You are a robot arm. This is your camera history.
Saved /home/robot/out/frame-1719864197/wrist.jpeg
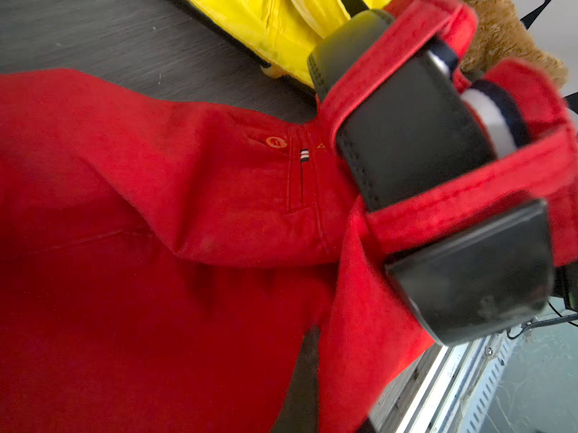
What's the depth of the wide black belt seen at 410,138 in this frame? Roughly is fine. Approximately 6 centimeters
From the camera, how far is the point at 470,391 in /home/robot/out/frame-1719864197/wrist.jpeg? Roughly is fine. Approximately 31 centimeters
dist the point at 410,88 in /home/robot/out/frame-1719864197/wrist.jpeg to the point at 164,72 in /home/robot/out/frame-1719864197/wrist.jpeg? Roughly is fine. Approximately 22 centimeters
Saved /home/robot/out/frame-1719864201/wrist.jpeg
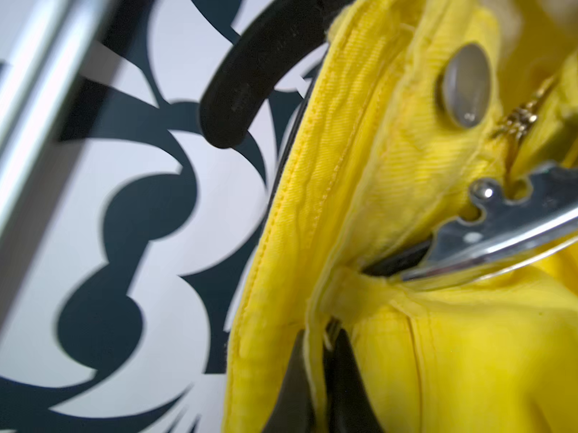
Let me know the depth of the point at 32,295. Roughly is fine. Approximately 26 centimeters
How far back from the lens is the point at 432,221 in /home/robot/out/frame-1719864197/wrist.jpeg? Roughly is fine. Approximately 6 centimeters
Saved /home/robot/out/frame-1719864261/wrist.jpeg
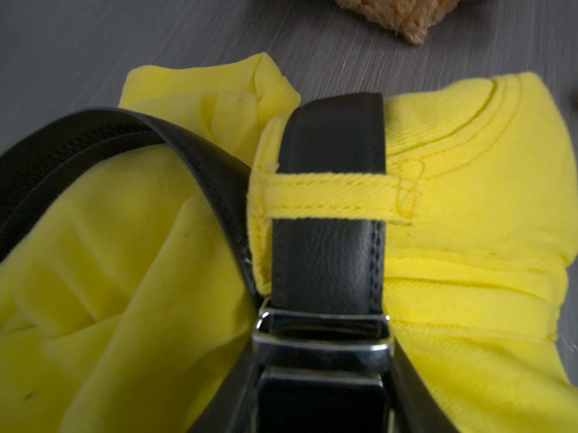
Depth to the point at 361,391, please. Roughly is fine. Approximately 6 centimeters
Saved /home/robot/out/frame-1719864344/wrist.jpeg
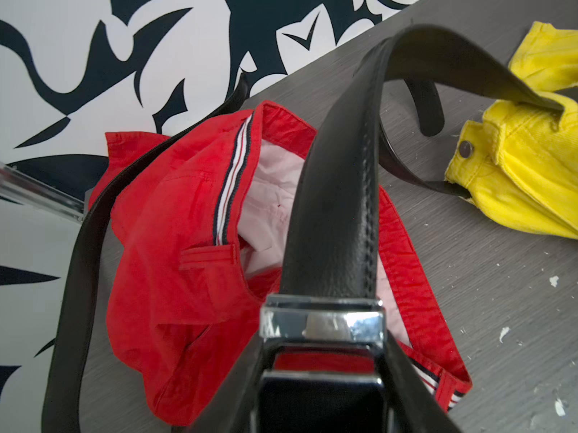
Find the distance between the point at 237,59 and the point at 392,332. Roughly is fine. Approximately 50 centimeters
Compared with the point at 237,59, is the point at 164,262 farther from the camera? No
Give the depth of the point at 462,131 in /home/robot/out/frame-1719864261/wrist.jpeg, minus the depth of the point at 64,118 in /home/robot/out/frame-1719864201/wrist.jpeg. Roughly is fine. -18 centimeters
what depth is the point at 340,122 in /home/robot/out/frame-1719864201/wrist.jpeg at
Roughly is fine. Approximately 8 centimeters
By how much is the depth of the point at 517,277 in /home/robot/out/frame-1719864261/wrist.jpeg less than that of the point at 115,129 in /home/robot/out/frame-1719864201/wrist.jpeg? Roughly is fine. 18 centimeters
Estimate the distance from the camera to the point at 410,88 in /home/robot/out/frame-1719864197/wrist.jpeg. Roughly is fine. Approximately 6 centimeters
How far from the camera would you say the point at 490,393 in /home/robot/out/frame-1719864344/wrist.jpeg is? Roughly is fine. Approximately 21 centimeters
